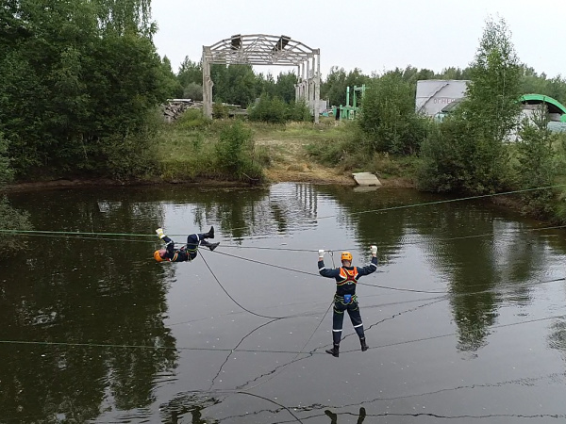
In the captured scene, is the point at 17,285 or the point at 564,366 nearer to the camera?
the point at 564,366

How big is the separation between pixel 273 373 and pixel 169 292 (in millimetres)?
5293

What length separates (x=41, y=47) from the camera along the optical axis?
2990 cm

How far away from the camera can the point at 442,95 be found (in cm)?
4780

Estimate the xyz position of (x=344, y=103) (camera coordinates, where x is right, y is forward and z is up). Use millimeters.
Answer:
(8920, 78406, 15716)

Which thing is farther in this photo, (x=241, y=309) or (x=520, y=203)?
(x=520, y=203)

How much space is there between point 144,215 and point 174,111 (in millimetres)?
25653

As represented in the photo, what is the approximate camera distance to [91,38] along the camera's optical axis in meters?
30.5

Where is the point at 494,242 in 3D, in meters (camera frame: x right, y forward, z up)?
(7.92, 20.21, -1.15)

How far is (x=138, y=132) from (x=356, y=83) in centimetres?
4827

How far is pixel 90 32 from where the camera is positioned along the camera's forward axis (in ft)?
99.7

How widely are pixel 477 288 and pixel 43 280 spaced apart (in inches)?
487

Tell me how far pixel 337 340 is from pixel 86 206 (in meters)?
18.9

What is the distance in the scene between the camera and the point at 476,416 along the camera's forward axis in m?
9.15

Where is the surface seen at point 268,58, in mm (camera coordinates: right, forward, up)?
(-1233, 46188, 12990)

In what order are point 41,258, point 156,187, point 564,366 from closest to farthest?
1. point 564,366
2. point 41,258
3. point 156,187

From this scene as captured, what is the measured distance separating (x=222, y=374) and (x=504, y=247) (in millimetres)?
12912

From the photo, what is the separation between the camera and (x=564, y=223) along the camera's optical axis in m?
22.5

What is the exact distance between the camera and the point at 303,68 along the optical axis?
49.6m

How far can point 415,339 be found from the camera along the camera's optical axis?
1200 cm

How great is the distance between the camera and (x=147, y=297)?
14.5 m

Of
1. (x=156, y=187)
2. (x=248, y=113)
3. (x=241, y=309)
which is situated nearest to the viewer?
(x=241, y=309)

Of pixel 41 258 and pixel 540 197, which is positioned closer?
pixel 41 258
